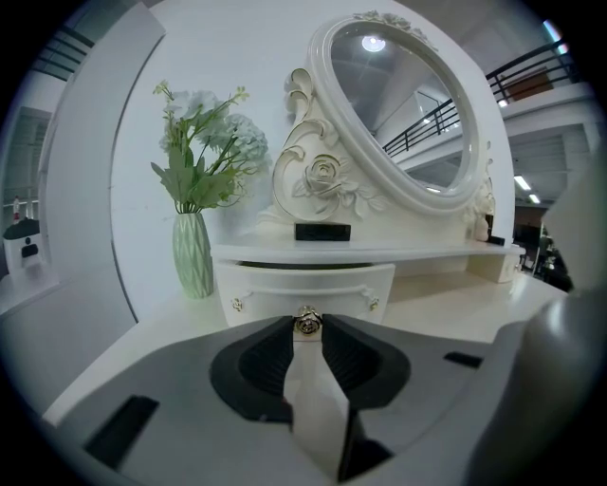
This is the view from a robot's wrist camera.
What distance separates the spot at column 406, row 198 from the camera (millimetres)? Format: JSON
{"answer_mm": 235}
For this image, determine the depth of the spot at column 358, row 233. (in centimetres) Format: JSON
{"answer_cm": 25.3}
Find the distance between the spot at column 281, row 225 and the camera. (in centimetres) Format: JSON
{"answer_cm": 24.1}
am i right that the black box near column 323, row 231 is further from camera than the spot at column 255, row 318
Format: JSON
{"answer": true}
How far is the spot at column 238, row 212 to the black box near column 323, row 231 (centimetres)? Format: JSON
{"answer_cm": 18.5}
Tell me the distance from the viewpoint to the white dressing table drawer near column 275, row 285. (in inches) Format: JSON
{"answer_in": 4.4}
